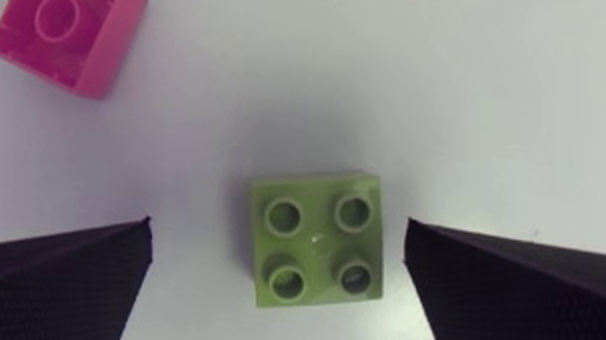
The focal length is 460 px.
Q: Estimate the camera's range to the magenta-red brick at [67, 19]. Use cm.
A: Somewhere near 10.8 centimetres.
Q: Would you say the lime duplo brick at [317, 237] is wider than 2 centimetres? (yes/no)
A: Yes
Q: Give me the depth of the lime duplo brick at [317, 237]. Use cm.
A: About 10.6 centimetres from the camera.
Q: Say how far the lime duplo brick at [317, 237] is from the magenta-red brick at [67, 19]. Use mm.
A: It's about 84 millimetres.
